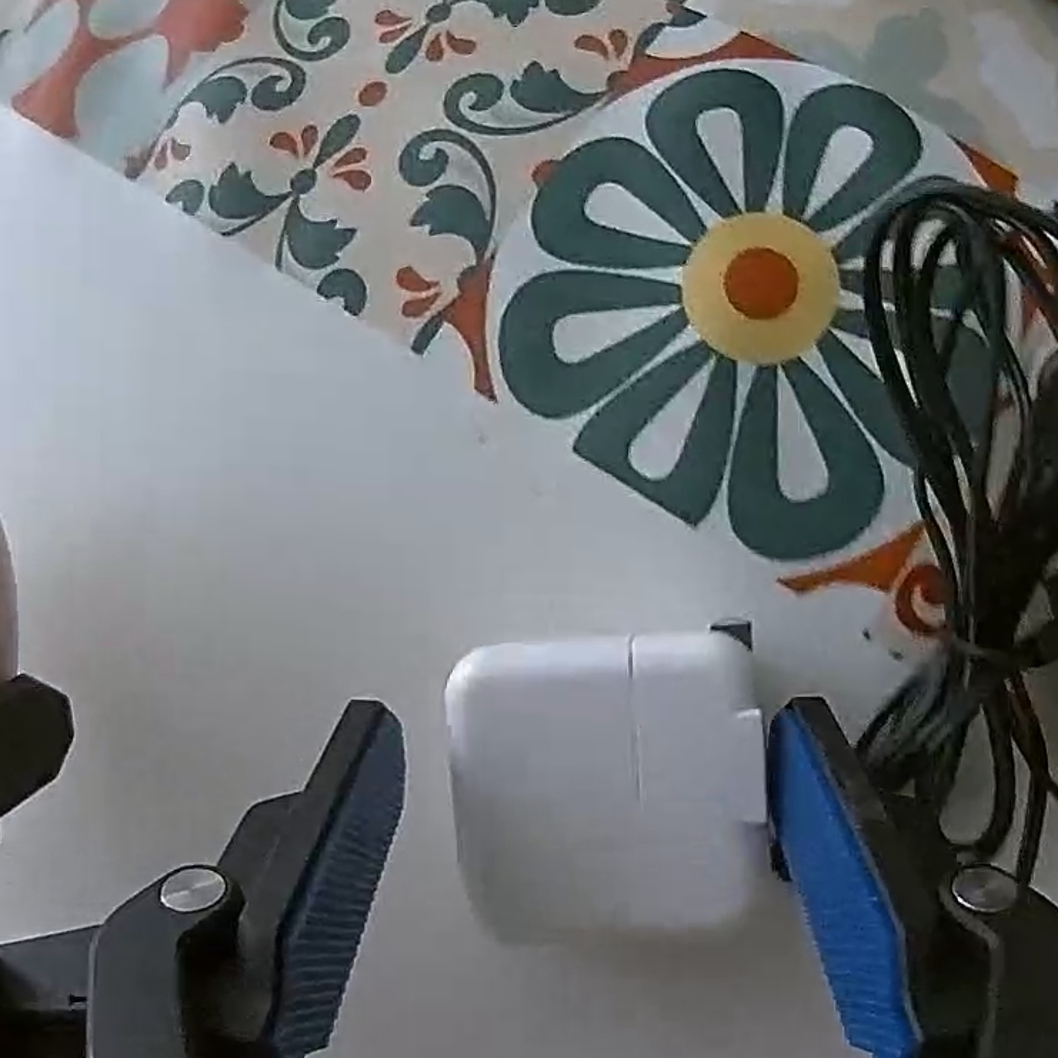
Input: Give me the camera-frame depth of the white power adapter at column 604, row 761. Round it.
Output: Approx. 0.11 m.
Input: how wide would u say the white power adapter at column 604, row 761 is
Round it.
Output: Approx. 0.04 m.
